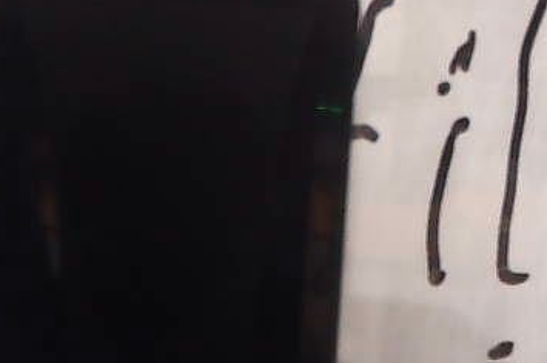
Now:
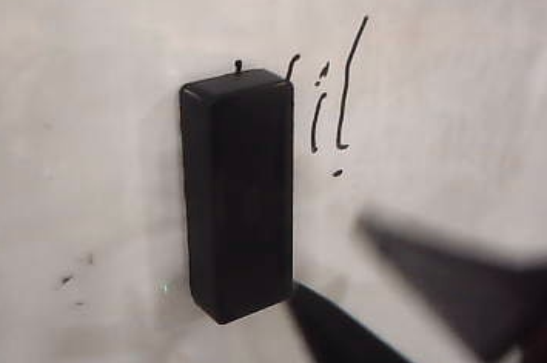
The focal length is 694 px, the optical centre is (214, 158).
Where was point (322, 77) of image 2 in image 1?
[458, 72]
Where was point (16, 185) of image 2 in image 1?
out of view
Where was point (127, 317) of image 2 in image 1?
out of view
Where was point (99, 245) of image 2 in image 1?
out of view
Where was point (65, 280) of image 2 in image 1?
out of view
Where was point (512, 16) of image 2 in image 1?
out of view
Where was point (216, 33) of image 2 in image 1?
out of view
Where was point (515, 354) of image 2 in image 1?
out of view
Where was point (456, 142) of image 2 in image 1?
out of view
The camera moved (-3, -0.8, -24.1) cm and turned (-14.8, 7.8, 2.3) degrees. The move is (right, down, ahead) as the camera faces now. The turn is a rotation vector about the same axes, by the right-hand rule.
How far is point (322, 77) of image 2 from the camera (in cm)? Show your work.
In image 1: (458, 72)
Lens distortion: small
Without the rotation = (458, 72) rotated by (14.8, -7.8, -2.3) degrees = (361, -122)
Disparity in y = -122 - 77 = -199 px
Pixels from centre = -122 - 158 = -280 px
Depth = (focal length × move down - pixels from centre × move ahead) / disparity = (694 × (-0.8) - (-280) × (-24.1)) / (-199) = (-555.2 - 6748) / (-199) = -7303.2 / (-199) = 36.7 cm
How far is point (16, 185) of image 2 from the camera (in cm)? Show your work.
In image 1: out of view, so can't triangulate
Depth by eye ≈ 30.4 cm
